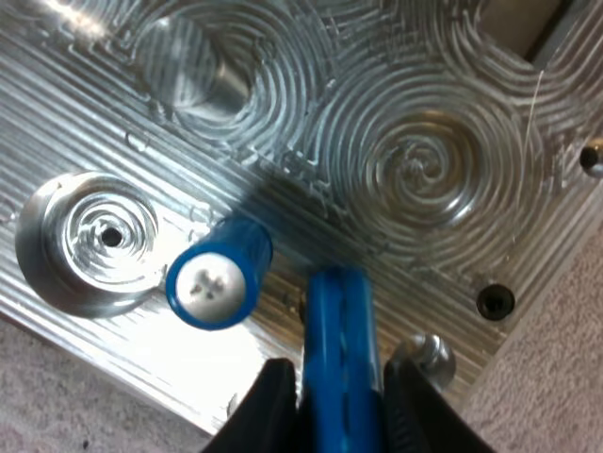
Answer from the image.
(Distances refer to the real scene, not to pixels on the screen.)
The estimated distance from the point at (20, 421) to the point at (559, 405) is 0.21 meters.
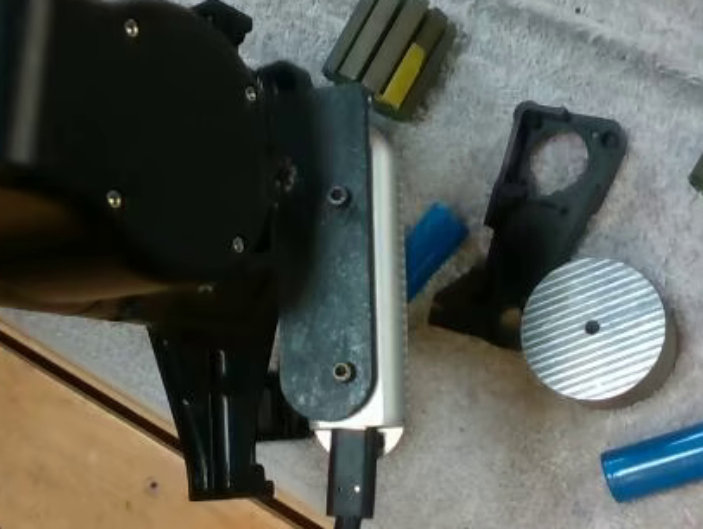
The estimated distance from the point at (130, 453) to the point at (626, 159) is 0.24 meters.
